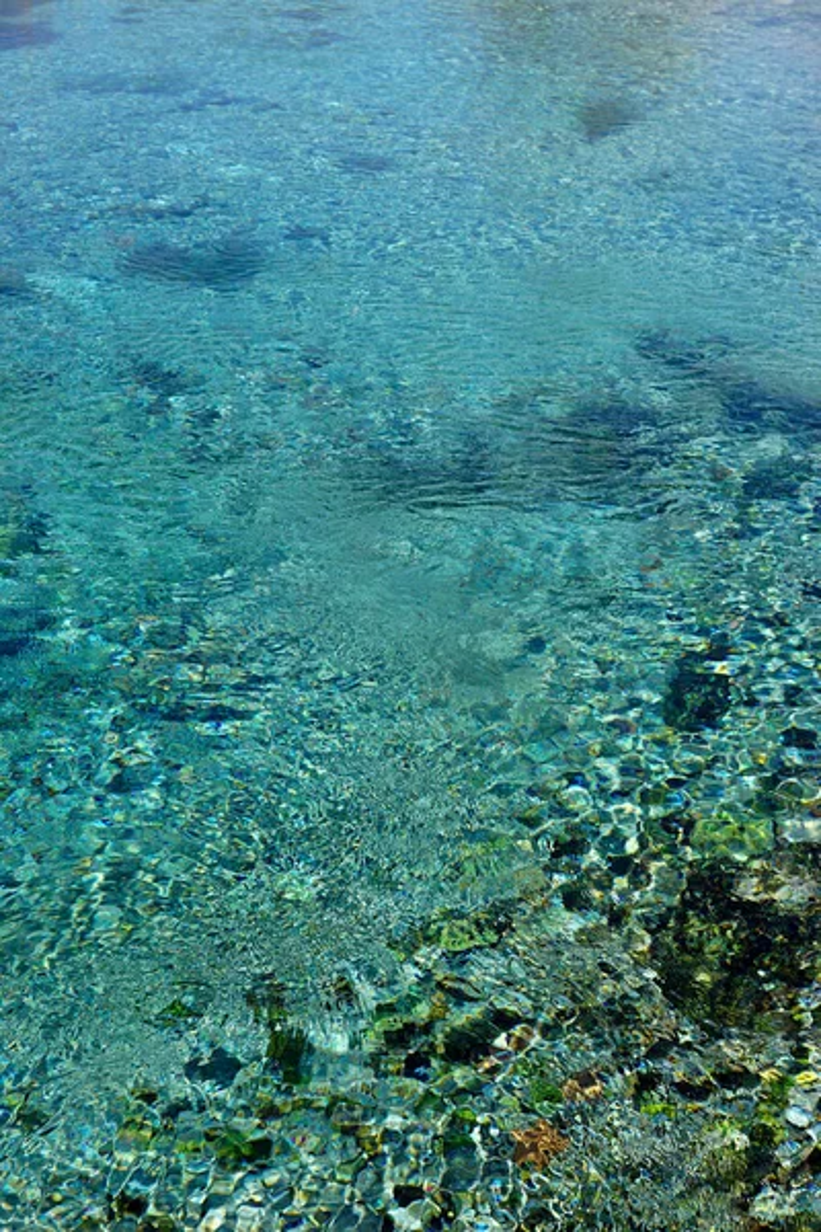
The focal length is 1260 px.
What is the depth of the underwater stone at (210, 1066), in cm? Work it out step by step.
Edges: (184, 1066), (242, 1065)
Real span ≈ 16.0 cm
Span in the image = √((242 − 184)² + (1066 − 1065)²) = 58 px
Distance from the camera = focal length × real span / span in the image = 1260 × 16.0 / 58 = 347.6 cm
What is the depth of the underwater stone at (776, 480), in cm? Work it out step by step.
Edges: (743, 476), (810, 476)
Real span ≈ 31.7 cm
Span in the image = 810 − 743 = 67 px
Distance from the camera = focal length × real span / span in the image = 1260 × 31.7 / 67 = 596.1 cm
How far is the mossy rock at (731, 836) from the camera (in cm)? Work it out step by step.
Edges: (689, 835), (774, 839)
Real span ≈ 28.2 cm
Span in the image = √((774 − 689)² + (839 − 835)²) = 85 px
Distance from the camera = focal length × real span / span in the image = 1260 × 28.2 / 85 = 418.0 cm
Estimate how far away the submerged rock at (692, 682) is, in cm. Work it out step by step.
Edges: (697, 650), (697, 732)
Real span ≈ 30.7 cm
Span in the image = 732 − 650 = 82 px
Distance from the camera = focal length × real span / span in the image = 1260 × 30.7 / 82 = 471.7 cm
